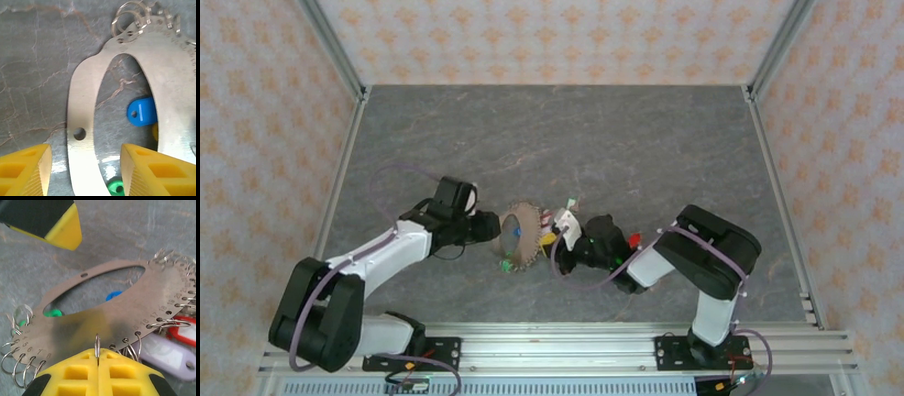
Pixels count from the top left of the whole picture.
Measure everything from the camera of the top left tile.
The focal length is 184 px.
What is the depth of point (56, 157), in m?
0.13
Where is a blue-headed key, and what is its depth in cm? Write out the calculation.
Location: (142, 111)
Edges: (139, 99), (143, 125)
Size in pixels = √((143 - 139)² + (125 - 99)²) = 26 px
Real size ≈ 2.2 cm
Distance from the camera = focal length × real size / size in pixels = 184 × 2.2 / 26 = 15.6 cm
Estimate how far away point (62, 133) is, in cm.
13.0
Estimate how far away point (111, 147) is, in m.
0.14
